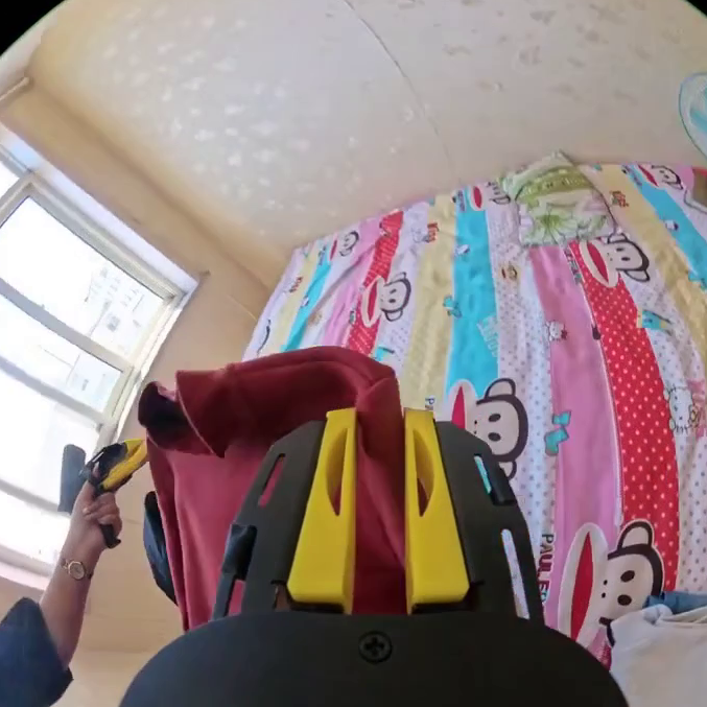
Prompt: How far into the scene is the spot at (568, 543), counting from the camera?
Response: 0.34 meters

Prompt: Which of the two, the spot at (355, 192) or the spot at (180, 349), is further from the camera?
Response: the spot at (180, 349)

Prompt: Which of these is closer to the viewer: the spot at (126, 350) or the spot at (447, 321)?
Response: the spot at (447, 321)

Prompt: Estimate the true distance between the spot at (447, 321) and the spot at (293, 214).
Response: 1.21 meters

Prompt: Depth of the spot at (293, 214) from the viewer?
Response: 1.59 meters

